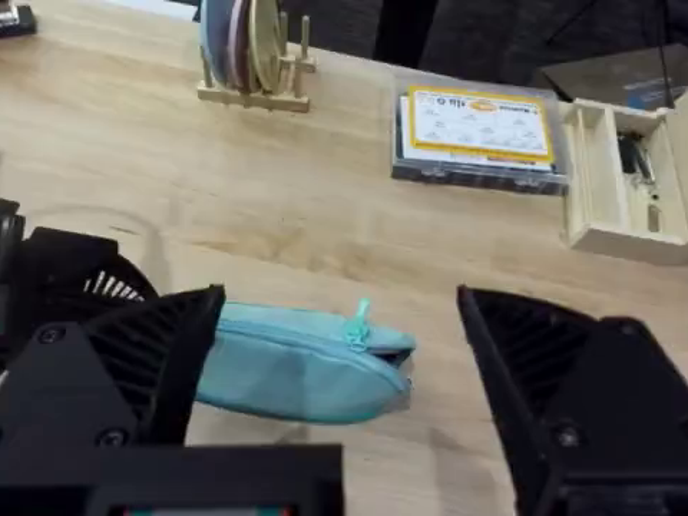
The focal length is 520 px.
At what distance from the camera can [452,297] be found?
1.692 ft

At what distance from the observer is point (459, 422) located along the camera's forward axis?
45.9 centimetres

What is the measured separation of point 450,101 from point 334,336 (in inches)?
13.17

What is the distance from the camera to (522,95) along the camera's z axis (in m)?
0.615

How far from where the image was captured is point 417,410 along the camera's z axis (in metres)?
0.459

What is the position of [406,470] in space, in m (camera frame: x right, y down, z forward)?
(0.051, 0.175, 0.434)

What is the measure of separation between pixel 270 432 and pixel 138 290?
0.160m

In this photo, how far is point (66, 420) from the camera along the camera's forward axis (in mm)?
114

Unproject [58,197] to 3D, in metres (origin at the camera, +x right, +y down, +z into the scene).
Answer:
(-0.286, -0.061, 0.519)

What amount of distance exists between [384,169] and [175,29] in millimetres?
330

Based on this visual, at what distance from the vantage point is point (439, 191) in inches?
22.76

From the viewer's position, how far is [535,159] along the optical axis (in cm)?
56.7

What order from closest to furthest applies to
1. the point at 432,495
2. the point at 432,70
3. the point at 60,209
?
the point at 432,495
the point at 60,209
the point at 432,70

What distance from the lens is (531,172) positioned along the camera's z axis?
562 millimetres

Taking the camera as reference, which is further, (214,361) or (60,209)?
(60,209)

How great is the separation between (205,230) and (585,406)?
45.0 centimetres

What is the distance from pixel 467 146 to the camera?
1.852 ft

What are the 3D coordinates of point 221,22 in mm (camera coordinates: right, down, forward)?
(-124, -239, 526)

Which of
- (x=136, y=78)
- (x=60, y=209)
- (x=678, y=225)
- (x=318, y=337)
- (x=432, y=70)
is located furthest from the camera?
(x=432, y=70)

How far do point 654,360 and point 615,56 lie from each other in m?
2.187

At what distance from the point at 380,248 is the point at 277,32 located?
0.261 meters

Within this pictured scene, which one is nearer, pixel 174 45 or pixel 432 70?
pixel 174 45

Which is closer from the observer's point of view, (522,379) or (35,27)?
(522,379)
